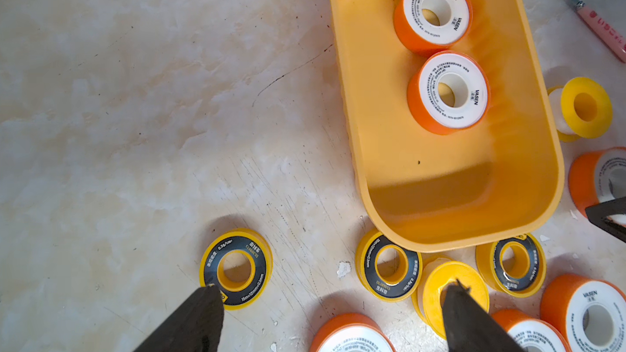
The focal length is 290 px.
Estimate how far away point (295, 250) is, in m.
0.249
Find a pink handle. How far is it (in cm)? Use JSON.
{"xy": [617, 43], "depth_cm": 31.5}
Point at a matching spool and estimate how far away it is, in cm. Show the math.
Location: (242, 243)
Edge pixels: (212, 242), (262, 291)
Apparent size = √((262 - 212)² + (291 - 242)²) = 70 px
Actual size ≈ 5.2 cm
Depth = focal length · actual size / apparent size = 290 · 5.2 / 70 = 21.5 cm
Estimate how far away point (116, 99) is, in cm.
25.0
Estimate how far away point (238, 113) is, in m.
0.262
